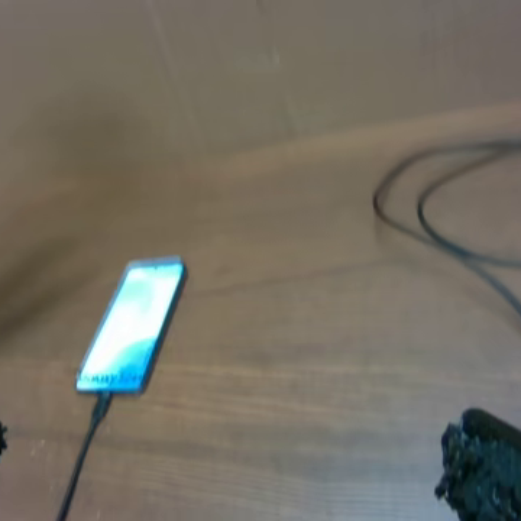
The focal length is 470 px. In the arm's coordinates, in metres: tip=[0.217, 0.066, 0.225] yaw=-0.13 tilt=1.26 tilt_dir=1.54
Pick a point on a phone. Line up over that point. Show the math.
Phone: pixel (115, 371)
Going straight down, the gripper lands: below the picture
Offset right in the picture ≈ -0.188 m
Offset up in the picture ≈ 0.199 m
Picture right, in the arm's axes = (cos(yaw), sin(yaw)) = (cos(-0.13), sin(-0.13)) = (0.992, -0.130)
Picture up, in the arm's axes = (-sin(yaw), cos(yaw)) = (0.130, 0.992)
Move = offset right · picture right + offset up · picture up = -0.188 · (0.992, -0.130) + 0.199 · (0.130, 0.992) = (-0.161, 0.222) m
New position = tip + move = (0.217, 0.066) + (-0.161, 0.222) = (0.056, 0.288) m
Length of the move = √((-0.161)² + 0.222²) = 0.274 m
Already lined up (within 0.02 m)? 0.274 ≥ 0.02, so no
